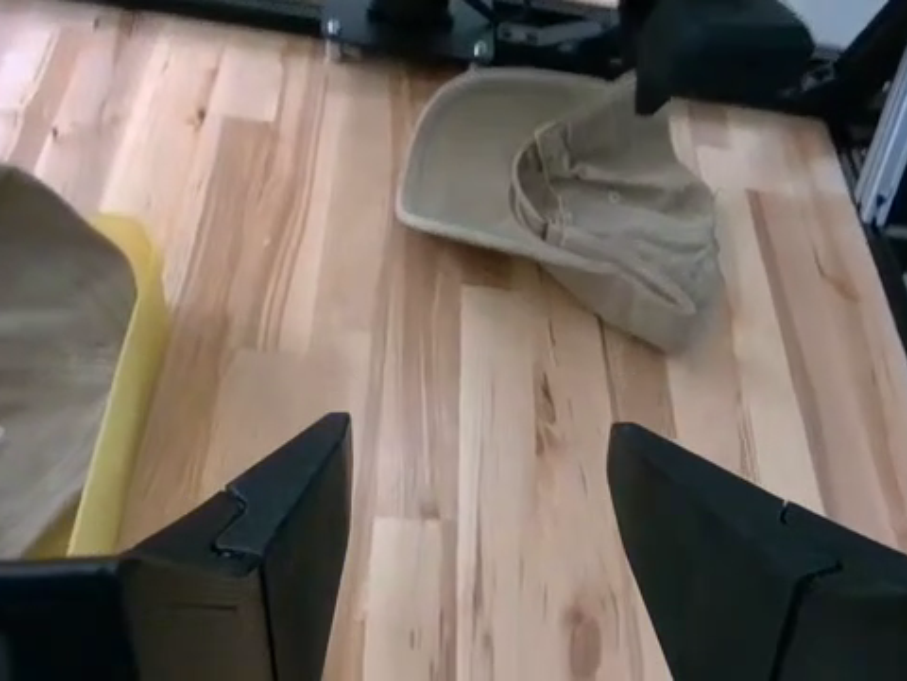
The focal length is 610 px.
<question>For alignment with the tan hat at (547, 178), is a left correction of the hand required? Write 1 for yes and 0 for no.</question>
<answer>0</answer>
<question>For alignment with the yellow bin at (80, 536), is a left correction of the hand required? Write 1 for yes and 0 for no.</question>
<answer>1</answer>
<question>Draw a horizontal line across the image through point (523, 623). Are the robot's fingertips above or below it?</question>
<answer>above</answer>
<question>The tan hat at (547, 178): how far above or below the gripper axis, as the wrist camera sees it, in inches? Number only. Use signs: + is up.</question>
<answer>0.8</answer>
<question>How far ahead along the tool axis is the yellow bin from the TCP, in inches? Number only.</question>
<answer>4.5</answer>
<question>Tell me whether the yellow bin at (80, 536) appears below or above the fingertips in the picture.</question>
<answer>below</answer>
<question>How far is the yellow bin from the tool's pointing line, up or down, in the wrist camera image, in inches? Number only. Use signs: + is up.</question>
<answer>-4.1</answer>
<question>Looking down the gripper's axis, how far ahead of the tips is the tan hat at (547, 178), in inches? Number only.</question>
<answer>13.8</answer>
